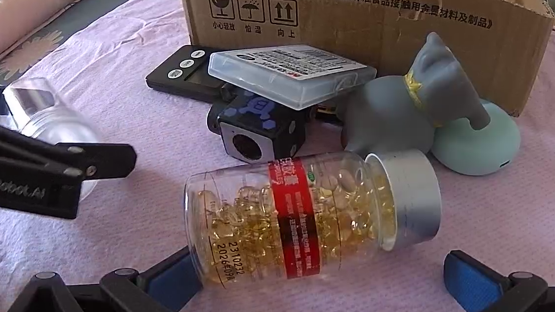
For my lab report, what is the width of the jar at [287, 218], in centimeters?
4.4 centimeters
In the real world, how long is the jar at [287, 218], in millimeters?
91 millimeters
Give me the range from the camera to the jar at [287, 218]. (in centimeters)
12.1 centimeters
